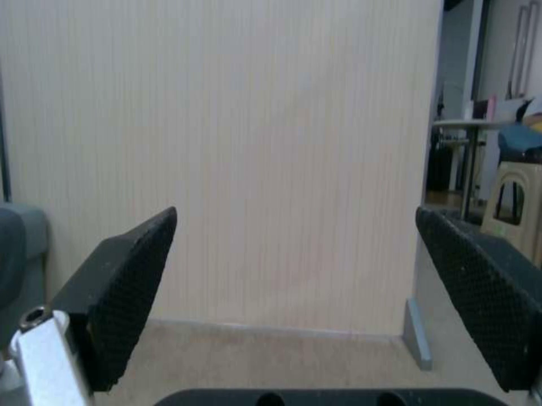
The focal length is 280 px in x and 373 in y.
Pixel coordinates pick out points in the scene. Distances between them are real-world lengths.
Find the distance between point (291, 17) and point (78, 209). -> 30.6 inches
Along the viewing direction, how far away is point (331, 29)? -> 28.9 inches
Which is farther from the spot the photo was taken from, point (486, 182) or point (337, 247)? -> point (486, 182)
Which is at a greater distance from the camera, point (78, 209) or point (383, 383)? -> point (78, 209)
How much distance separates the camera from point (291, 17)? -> 29.0 inches
